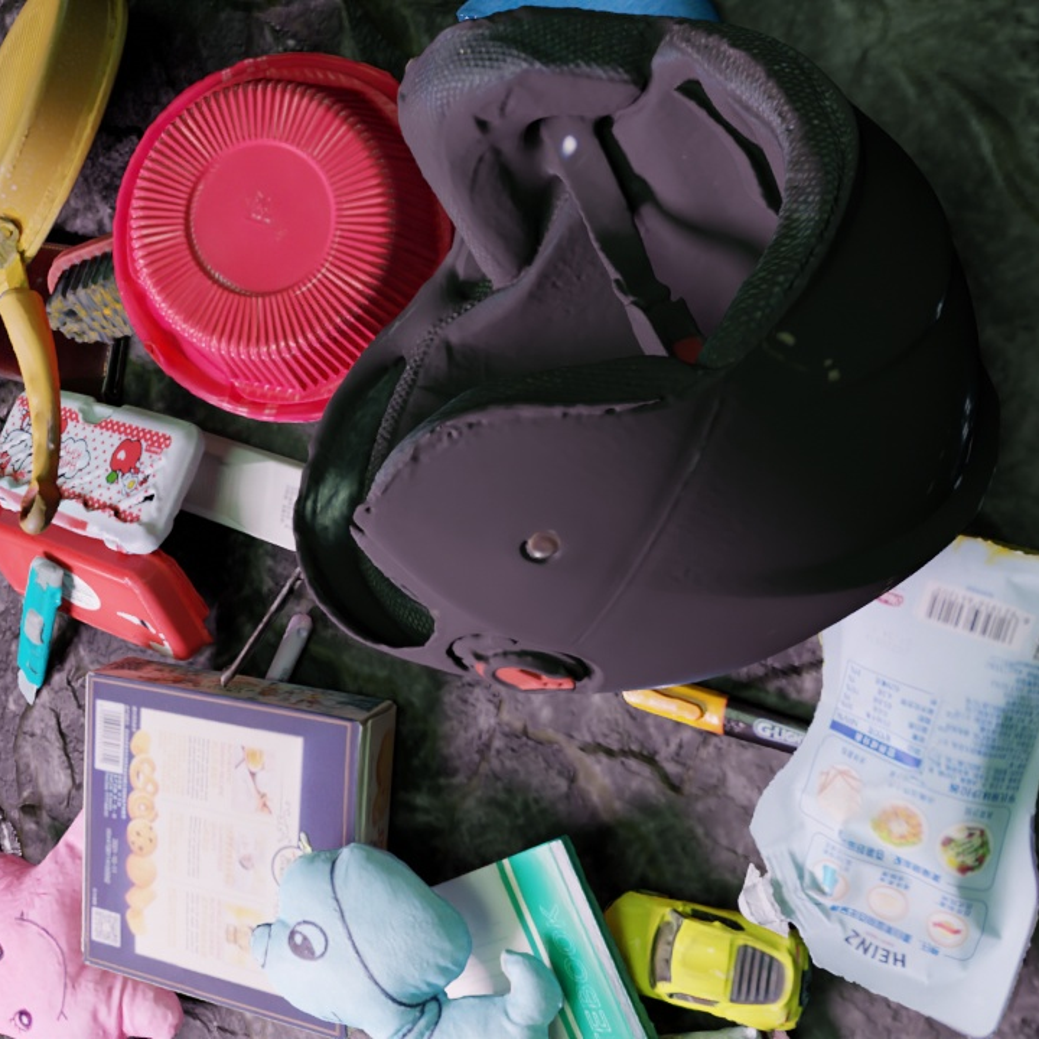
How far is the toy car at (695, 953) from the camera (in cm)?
59.3
